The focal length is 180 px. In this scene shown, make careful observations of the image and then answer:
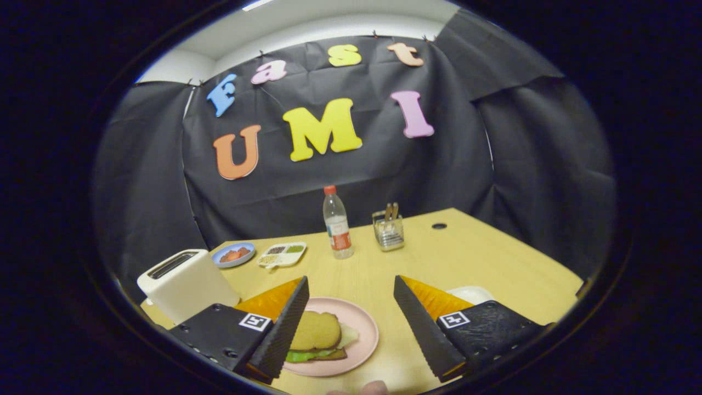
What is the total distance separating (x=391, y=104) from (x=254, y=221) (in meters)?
0.99

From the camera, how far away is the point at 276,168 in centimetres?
79.5

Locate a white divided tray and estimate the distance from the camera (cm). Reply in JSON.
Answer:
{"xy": [283, 254], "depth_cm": 51.7}

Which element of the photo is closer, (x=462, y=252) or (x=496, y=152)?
(x=462, y=252)

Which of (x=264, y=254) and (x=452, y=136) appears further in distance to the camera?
(x=452, y=136)

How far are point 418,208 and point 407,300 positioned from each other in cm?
82.8

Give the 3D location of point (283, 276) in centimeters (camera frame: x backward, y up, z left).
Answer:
(-40.2, -23.6, 19.4)

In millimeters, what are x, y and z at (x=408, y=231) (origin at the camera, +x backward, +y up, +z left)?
(-598, -130, -186)

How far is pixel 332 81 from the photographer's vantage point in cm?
73.7

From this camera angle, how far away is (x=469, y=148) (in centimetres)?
78.6

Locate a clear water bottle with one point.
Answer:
(337, 225)

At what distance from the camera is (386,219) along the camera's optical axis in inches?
18.40

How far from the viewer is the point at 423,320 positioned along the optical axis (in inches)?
2.86

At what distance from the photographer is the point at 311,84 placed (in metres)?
0.73

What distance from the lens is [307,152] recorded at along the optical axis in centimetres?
80.2

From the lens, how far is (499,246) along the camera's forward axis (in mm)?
349

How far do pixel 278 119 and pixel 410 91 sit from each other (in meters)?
0.72

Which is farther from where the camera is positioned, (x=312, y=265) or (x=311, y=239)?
(x=311, y=239)

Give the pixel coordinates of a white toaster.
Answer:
(184, 284)

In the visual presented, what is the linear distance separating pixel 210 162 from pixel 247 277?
0.80 meters

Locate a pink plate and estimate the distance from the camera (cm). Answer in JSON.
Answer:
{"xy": [363, 328], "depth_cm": 19.5}

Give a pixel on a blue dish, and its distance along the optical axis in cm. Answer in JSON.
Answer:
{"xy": [233, 254], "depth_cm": 50.4}
